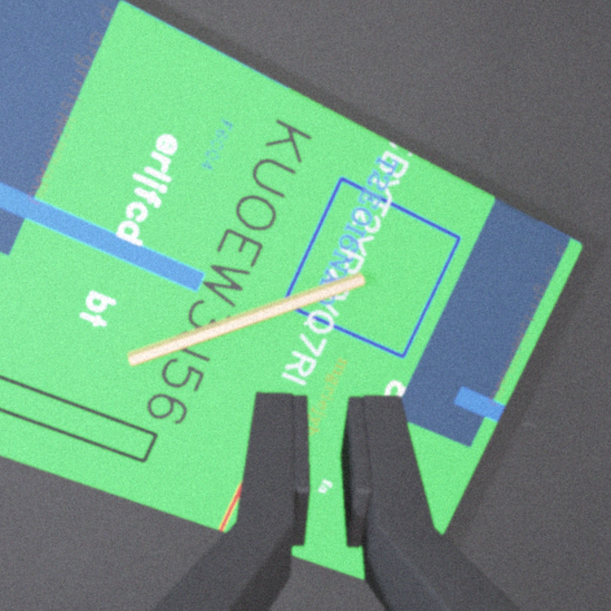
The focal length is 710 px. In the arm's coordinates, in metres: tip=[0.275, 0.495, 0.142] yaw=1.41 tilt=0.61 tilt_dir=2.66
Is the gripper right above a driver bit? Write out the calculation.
Driver bit: pixel (245, 319)
Going straight down, the gripper lands at: (233, 320)
Error right in the picture: about 0.004 m
Error up in the picture: about 0.001 m
Picture right, in the arm's axes = (cos(yaw), sin(yaw)) = (cos(1.41), sin(1.41)) = (0.160, 0.987)
Picture up, in the arm's axes = (-sin(yaw), cos(yaw)) = (-0.987, 0.160)
Move = error right * picture right + error up * picture up = 0.004 * (0.160, 0.987) + 0.001 * (-0.987, 0.160) = (0.000, 0.004) m
Target = tip + move = (0.275, 0.495) + (0.000, 0.004) = (0.275, 0.499) m
Length of the move = sqrt(0.000^2 + 0.004^2) = 0.004 m
Lined up (within 0.02 m)? 0.004 < 0.02, so yes
